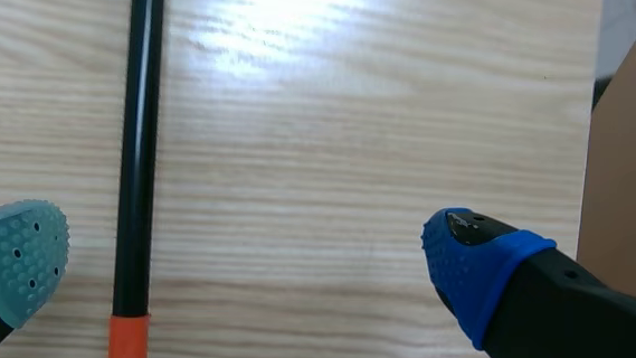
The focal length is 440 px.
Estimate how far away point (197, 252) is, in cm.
16.7
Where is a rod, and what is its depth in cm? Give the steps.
Position in the image: (130, 303)
Edges: (119, 210), (152, 212)
Size in pixels = √((152 − 119)² + (212 − 210)²) = 33 px
Actual size ≈ 1.1 cm
Depth = focal length × actual size / size in pixels = 440 × 1.1 / 33 = 14.7 cm
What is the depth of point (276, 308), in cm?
17.4
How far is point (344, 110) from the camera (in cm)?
17.1
